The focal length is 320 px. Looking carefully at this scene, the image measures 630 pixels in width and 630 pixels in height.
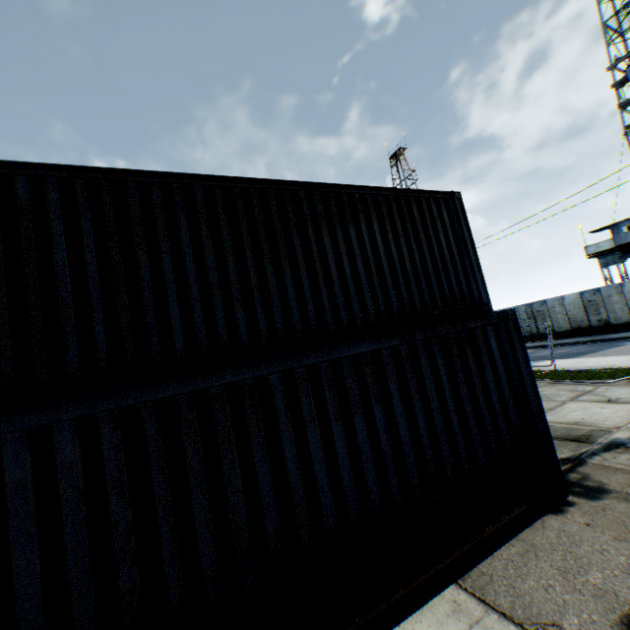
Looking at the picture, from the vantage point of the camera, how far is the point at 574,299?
2461 cm

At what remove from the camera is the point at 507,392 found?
4.83m

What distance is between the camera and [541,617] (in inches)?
121

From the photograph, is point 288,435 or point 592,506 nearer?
point 288,435

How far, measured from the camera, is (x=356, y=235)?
604 cm

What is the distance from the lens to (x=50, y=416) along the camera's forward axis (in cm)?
248

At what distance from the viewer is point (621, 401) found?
28.0 feet

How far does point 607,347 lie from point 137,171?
24086 mm

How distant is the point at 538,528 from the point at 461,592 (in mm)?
1622

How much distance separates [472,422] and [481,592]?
1.84 metres

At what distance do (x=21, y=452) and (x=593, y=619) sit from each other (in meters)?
5.17

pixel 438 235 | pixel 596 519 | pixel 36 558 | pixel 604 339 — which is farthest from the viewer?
pixel 604 339

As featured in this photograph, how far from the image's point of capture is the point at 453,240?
7191mm

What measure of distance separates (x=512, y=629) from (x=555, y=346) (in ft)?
85.1

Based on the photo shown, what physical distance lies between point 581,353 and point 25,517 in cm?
2348

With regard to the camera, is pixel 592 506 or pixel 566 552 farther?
pixel 592 506

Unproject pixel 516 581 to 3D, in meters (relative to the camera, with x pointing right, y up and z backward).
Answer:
(2.26, -2.99, -3.54)

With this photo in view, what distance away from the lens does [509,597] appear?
3.36 meters

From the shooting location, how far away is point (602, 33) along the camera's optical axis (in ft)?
89.1

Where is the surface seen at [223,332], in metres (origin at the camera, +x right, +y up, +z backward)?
(-1.33, -0.25, -4.60)

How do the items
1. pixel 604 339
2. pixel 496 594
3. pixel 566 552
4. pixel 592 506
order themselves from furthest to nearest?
pixel 604 339
pixel 592 506
pixel 566 552
pixel 496 594

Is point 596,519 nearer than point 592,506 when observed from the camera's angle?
Yes

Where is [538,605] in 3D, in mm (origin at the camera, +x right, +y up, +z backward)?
(2269, -2947, -3191)
